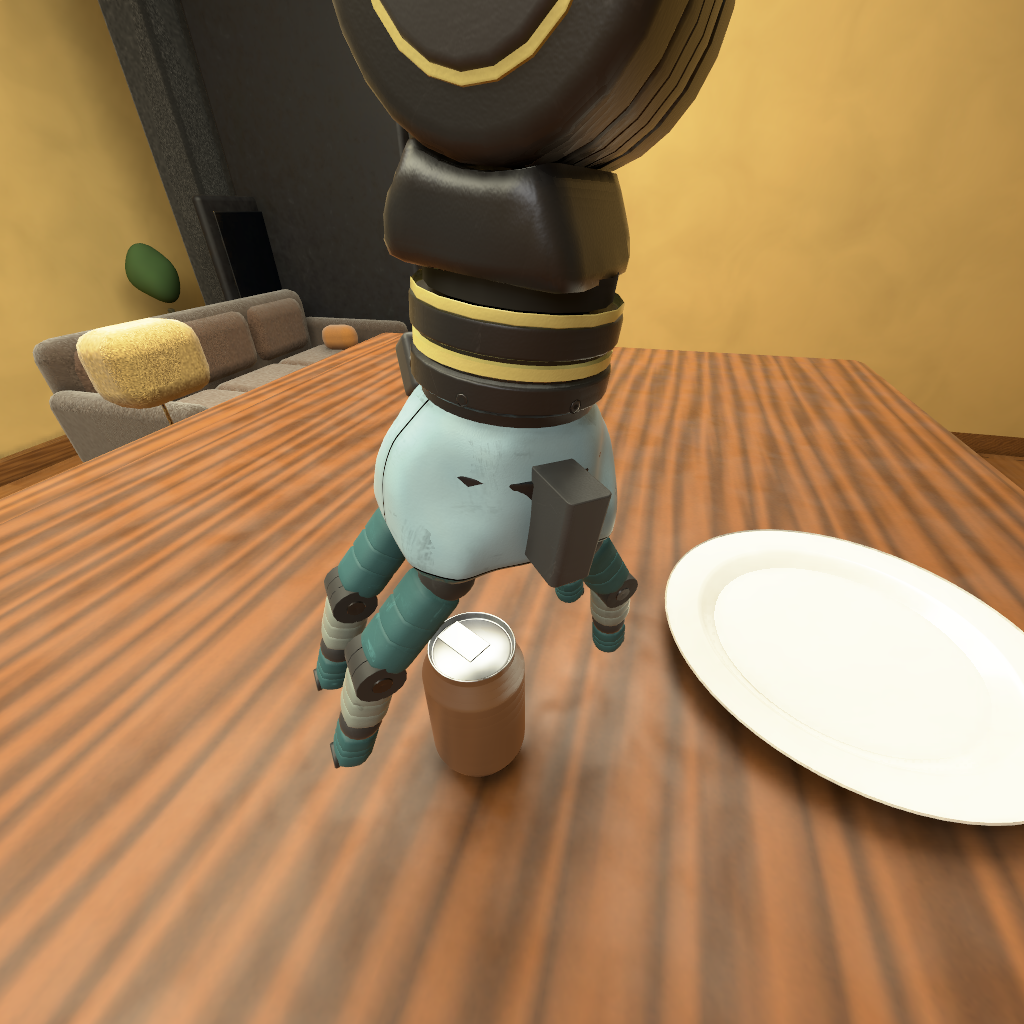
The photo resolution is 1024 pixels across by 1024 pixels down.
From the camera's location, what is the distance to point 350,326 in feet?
9.248

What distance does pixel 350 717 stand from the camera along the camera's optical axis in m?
0.163

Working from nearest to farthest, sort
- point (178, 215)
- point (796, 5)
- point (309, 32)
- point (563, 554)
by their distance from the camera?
point (563, 554)
point (796, 5)
point (309, 32)
point (178, 215)

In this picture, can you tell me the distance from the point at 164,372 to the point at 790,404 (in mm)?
1442

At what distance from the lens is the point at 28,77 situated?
8.305 ft

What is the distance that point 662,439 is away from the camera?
616 mm

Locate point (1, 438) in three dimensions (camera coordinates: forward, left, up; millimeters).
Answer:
(2638, 2955, 425)

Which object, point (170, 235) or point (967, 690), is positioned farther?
point (170, 235)

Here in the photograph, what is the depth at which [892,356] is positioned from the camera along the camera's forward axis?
2662 millimetres

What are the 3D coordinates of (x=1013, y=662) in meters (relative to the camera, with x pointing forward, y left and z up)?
(0.291, -0.321, -0.096)

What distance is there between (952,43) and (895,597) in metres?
3.144

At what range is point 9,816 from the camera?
238mm

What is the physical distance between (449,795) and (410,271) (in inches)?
123.81

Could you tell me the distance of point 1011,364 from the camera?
2529 mm

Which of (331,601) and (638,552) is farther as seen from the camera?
(638,552)

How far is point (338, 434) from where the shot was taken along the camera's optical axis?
64.5 centimetres

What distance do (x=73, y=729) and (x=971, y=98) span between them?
140.60 inches

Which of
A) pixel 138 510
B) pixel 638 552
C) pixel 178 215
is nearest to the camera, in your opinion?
pixel 638 552

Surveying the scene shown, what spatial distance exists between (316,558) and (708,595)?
0.335 m

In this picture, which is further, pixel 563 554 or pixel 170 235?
pixel 170 235

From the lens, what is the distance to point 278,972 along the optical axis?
188mm

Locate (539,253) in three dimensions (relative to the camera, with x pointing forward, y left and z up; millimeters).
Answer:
(92, -6, 52)

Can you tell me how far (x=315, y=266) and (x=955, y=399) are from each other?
4.038m
